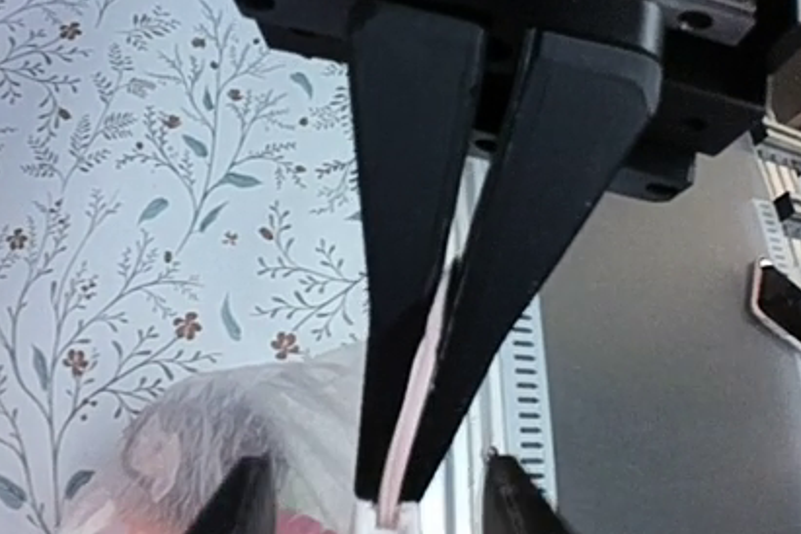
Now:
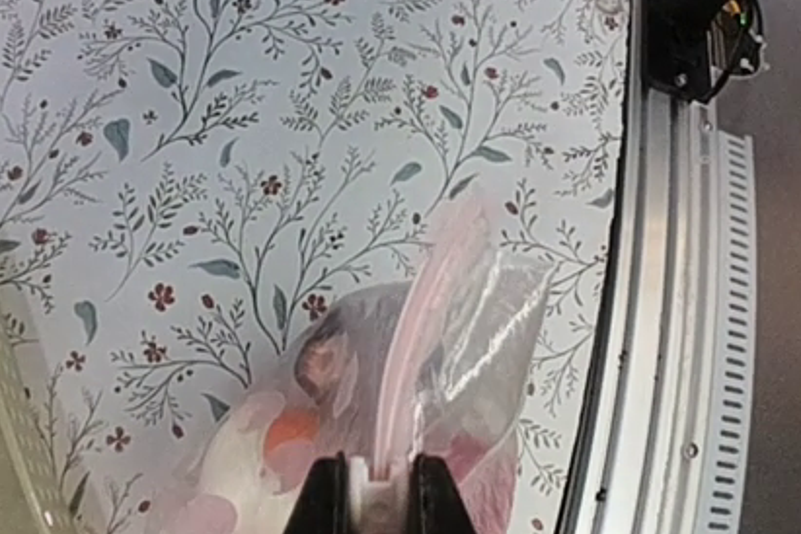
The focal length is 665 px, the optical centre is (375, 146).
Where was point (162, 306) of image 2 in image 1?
out of view
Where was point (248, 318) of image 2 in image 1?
[11, 383]
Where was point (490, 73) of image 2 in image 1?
[233, 94]
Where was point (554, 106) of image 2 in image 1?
[303, 122]
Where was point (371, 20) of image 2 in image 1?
[108, 52]
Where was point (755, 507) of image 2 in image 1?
[569, 494]
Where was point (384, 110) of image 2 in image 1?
[126, 146]
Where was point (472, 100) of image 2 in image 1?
[216, 125]
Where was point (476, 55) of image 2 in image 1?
[218, 78]
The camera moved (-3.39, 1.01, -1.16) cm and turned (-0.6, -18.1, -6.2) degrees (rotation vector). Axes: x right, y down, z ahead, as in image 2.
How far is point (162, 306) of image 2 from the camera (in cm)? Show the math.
In image 1: out of view, so can't triangulate
Depth ≈ 38.9 cm
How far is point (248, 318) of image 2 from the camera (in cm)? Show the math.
In image 1: (11, 383)
Lens distortion: too large to triangulate
Depth ≈ 39.4 cm
